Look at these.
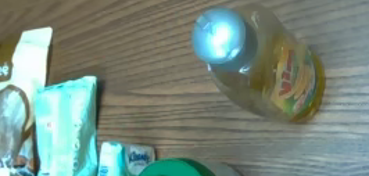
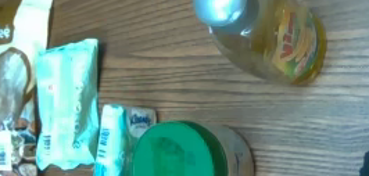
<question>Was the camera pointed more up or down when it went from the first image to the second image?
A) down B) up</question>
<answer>A)</answer>
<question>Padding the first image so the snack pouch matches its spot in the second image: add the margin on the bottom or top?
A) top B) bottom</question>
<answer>B)</answer>
